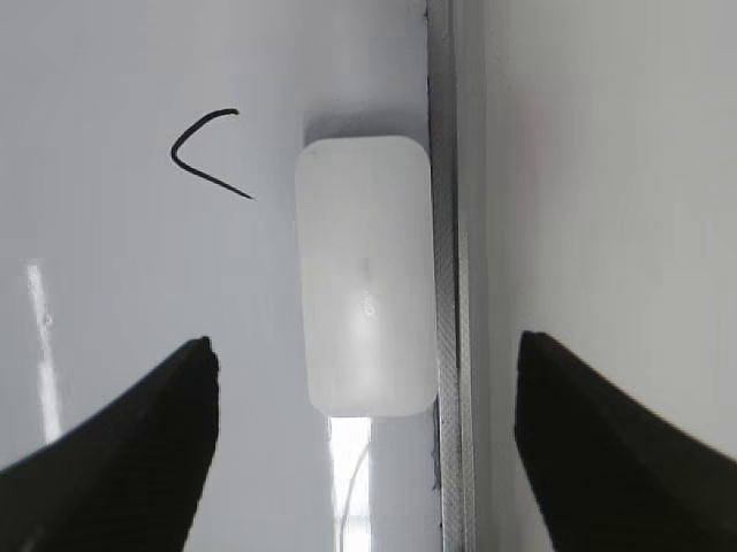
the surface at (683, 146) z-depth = 0.289 m
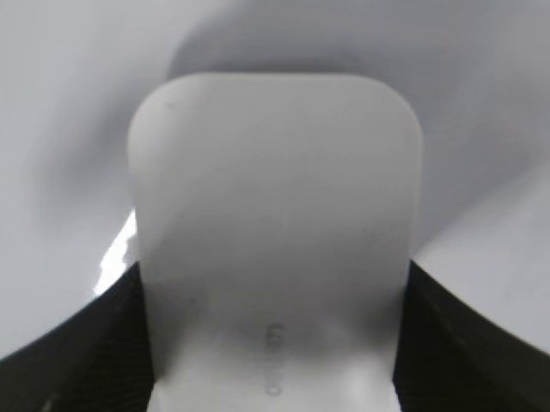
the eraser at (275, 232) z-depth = 0.095 m
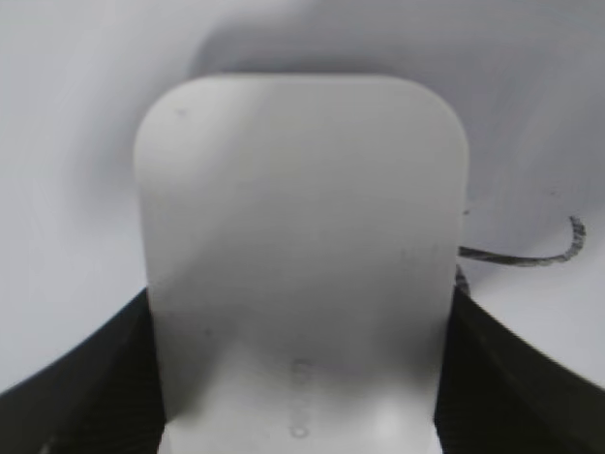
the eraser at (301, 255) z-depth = 0.096 m
